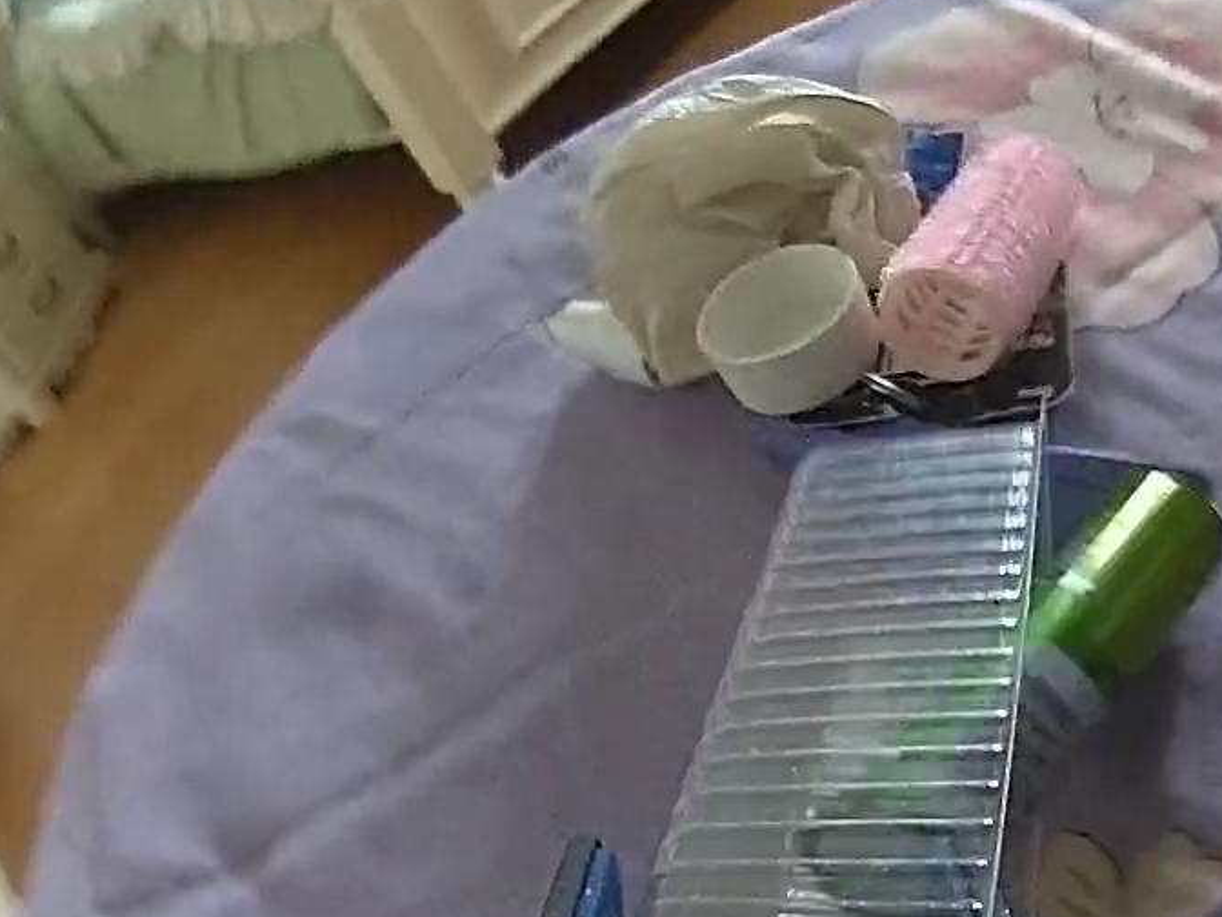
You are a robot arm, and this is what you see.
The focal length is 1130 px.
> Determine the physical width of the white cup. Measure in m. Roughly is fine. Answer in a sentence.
Edge to edge, the white cup spans 0.03 m.
